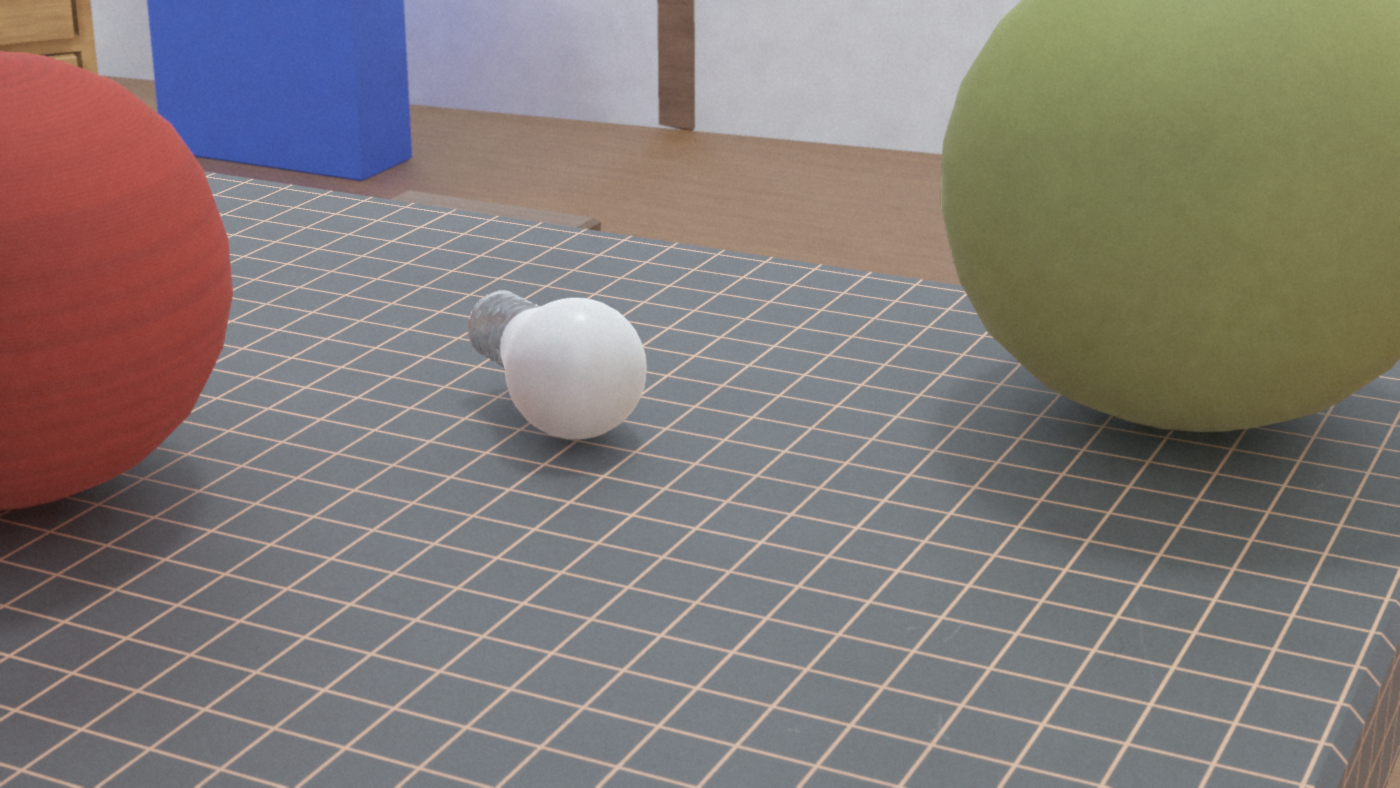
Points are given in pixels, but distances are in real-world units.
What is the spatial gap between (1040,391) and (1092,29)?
2.82 inches

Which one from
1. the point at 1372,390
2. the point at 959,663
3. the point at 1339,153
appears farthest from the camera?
the point at 1372,390

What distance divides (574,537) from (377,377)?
7.4cm

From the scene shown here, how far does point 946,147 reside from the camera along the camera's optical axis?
0.355 meters

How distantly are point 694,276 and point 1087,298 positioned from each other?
0.392 feet

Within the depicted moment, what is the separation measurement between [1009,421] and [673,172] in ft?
8.628

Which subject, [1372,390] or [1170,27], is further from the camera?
[1372,390]

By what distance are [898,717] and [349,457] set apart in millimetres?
114

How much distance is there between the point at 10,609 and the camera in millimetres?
304

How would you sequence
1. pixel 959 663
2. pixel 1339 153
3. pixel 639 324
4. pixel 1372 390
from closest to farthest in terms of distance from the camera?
1. pixel 959 663
2. pixel 1339 153
3. pixel 1372 390
4. pixel 639 324

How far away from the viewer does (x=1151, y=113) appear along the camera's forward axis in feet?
1.046

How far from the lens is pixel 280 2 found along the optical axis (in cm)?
289.6

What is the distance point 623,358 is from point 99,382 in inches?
3.21

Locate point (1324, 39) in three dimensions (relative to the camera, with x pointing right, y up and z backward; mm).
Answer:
(90, 51, -321)

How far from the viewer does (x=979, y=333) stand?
403 mm

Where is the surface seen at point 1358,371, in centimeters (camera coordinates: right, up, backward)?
(9.9, 0.3, -33.6)

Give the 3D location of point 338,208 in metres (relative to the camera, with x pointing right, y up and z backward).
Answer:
(-0.077, 0.039, -0.475)

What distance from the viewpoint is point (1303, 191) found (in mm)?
316

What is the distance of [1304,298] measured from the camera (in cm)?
32.0

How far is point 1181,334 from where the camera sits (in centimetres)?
32.5

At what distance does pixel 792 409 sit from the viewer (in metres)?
0.369

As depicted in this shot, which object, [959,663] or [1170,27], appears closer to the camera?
[959,663]
